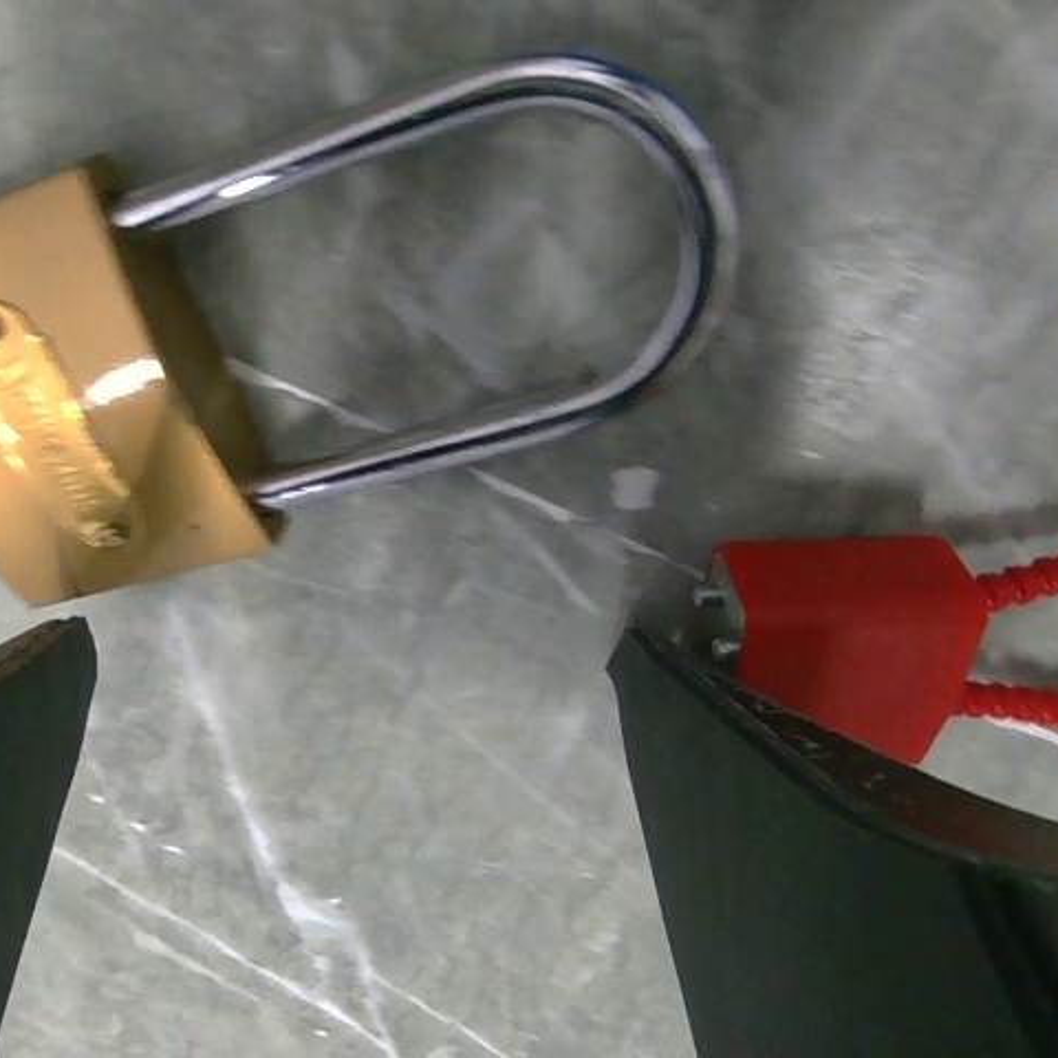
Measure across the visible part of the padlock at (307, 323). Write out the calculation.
True size ≈ 4.7 cm
Opposite edges: (243, 156), (369, 483)
Size in the image = √((369 − 243)² + (483 − 156)²) = 350 px
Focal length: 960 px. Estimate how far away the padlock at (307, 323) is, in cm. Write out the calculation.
Distance = focal length × true size / size in the image = 960 × 4.7 / 350 = 12.9 cm
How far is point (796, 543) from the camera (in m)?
0.133
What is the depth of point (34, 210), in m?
0.116
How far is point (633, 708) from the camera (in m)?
0.141
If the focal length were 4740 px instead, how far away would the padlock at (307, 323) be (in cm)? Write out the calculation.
Distance = focal length × true size / size in the image = 4740 × 4.7 / 350 = 63.7 cm
